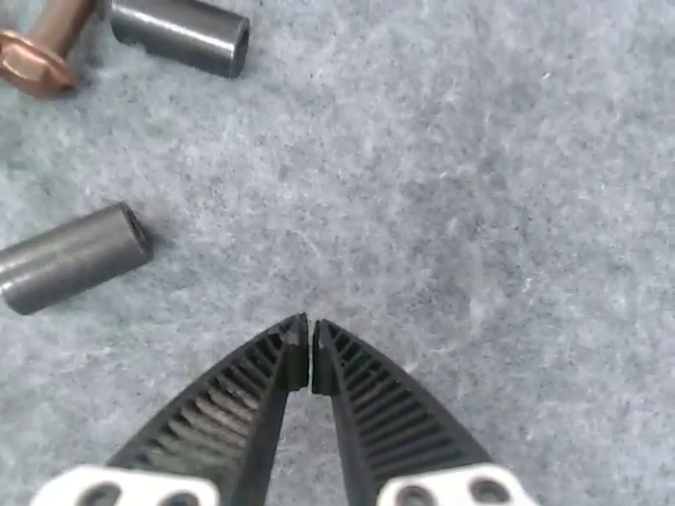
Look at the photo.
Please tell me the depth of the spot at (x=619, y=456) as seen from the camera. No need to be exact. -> 15 cm
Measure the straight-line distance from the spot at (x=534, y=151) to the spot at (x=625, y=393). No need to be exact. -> 9 cm
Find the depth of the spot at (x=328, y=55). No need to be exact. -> 16 cm
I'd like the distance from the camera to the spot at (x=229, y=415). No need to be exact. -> 9 cm
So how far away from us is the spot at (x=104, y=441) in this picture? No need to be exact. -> 13 cm
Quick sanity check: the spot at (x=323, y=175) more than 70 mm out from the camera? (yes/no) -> Yes
